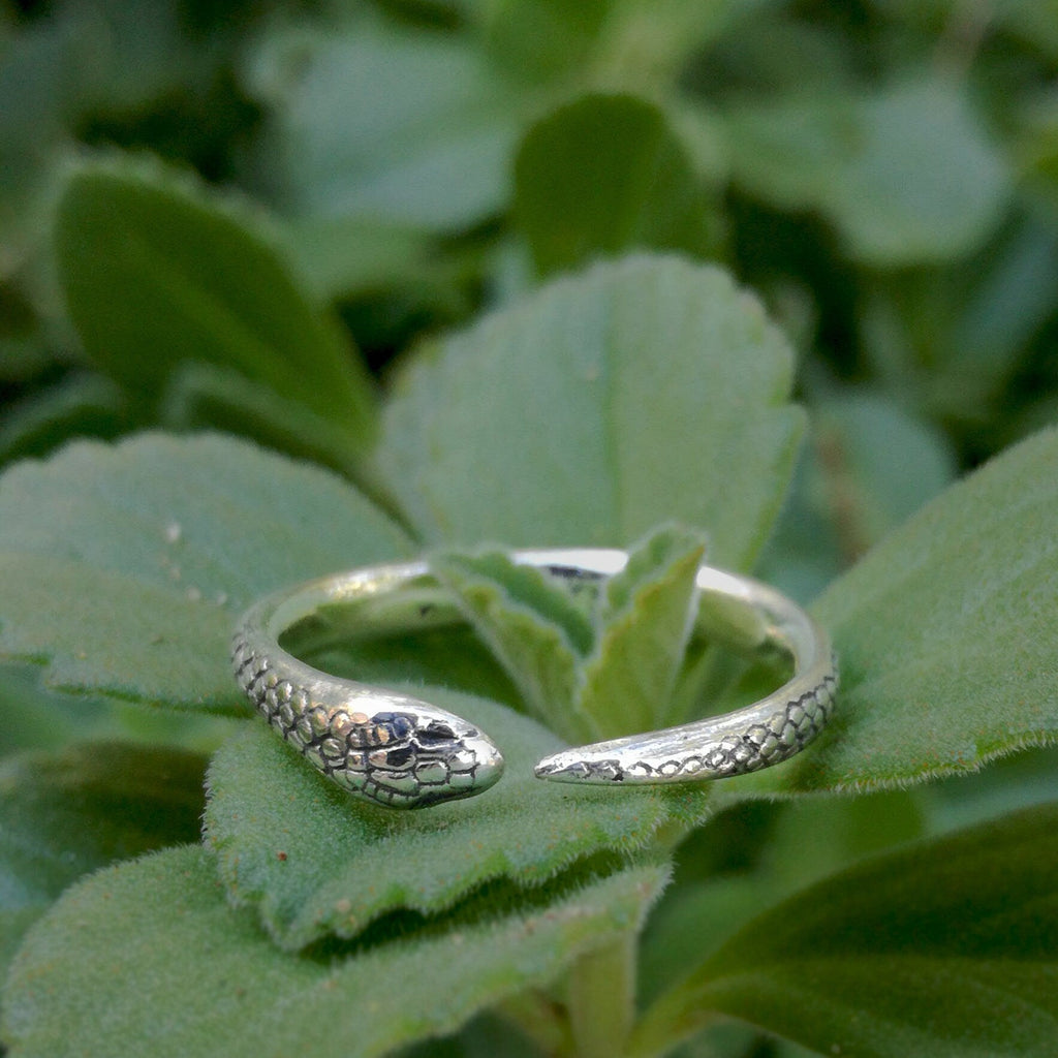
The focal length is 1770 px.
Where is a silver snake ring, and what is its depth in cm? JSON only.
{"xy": [460, 751], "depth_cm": 6.1}
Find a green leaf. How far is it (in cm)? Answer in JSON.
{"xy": [404, 851], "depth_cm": 5.8}
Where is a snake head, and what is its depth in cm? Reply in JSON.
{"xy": [428, 759], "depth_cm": 6.0}
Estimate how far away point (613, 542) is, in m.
0.08
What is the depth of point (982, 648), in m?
0.06
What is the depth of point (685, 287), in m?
0.08
